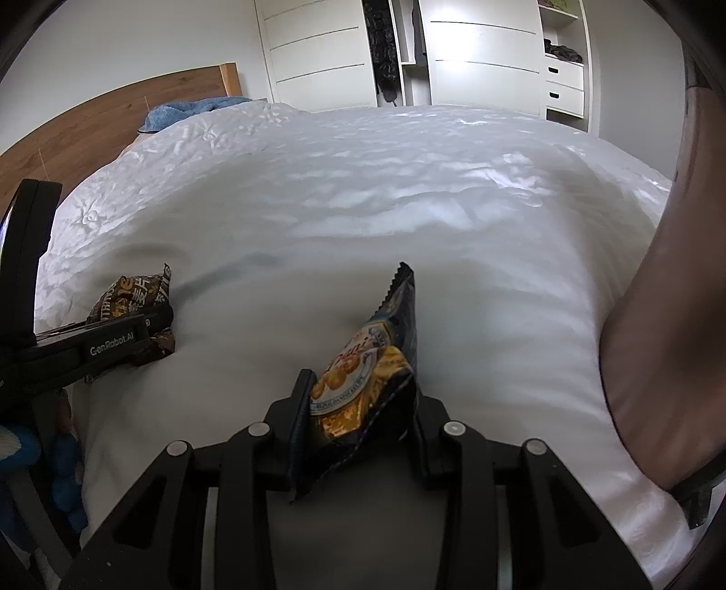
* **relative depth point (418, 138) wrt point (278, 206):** 6.0 inches
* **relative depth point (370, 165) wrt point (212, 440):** 7.9 inches
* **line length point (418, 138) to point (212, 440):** 18.7 inches
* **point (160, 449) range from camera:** 3.5 inches
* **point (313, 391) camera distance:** 3.8 inches
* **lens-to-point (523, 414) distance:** 3.4 inches
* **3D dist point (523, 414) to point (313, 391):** 3.1 inches
